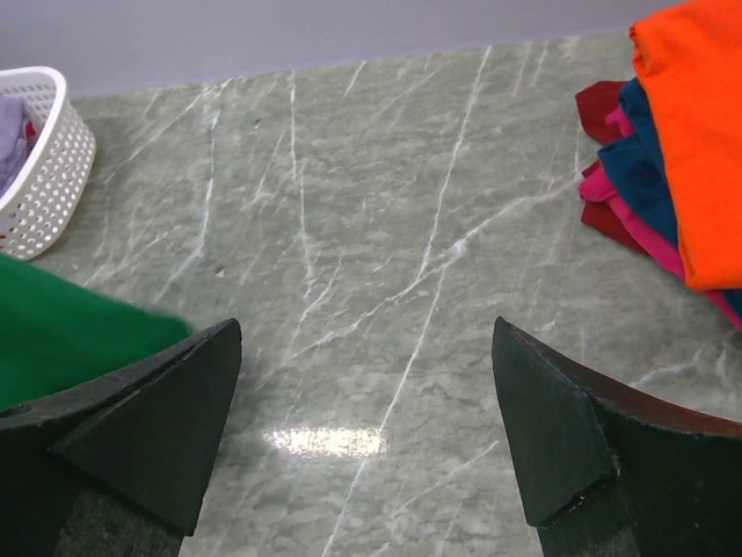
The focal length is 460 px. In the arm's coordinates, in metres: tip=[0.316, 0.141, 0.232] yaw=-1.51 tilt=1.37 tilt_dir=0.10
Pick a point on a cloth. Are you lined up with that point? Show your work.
Cloth: at (686, 43)
Going straight down, the gripper lands at: (436, 439)
Error right in the picture ≈ 0.193 m
Error up in the picture ≈ 0.224 m
Picture right, in the arm's axes = (cos(yaw), sin(yaw)) = (cos(-1.51), sin(-1.51)) = (0.061, -0.998)
Picture up, in the arm's axes = (-sin(yaw), cos(yaw)) = (0.998, 0.061)
Move = error right × picture right + error up × picture up = 0.193 × (0.061, -0.998) + 0.224 × (0.998, 0.061) = (0.235, -0.179) m
Goal = tip + move = (0.316, 0.141) + (0.235, -0.179) = (0.551, -0.038) m
Length of the move = √(0.235² + (-0.179)²) = 0.295 m
Lined up (within 0.02 m)? 0.295 ≥ 0.02, so no
